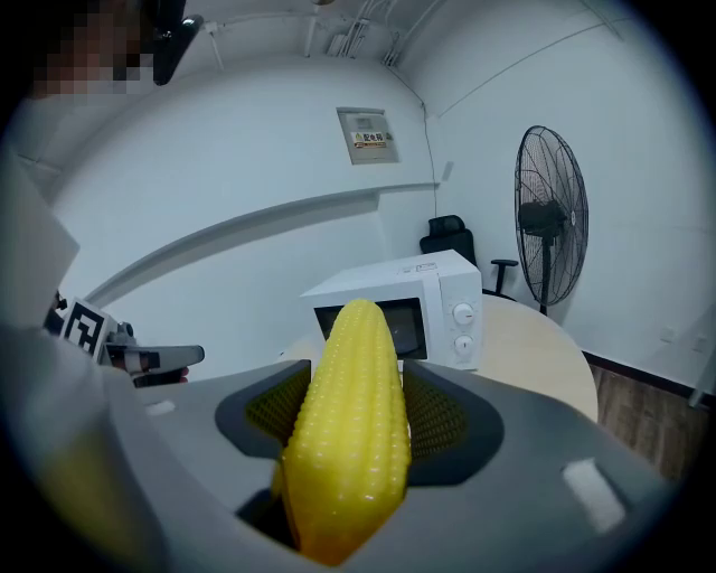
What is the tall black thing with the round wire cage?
A standing fan
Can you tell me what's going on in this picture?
A gripper holds a yellow corn cob in front of a white microwave on a round table, with a black fan and an office chair in a white-walled room behind.
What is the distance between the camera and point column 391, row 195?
1.322 m.
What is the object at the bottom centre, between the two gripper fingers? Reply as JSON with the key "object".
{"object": "corn cob"}
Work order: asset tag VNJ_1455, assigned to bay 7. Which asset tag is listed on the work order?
The asset tag listed is VNJ_1455.
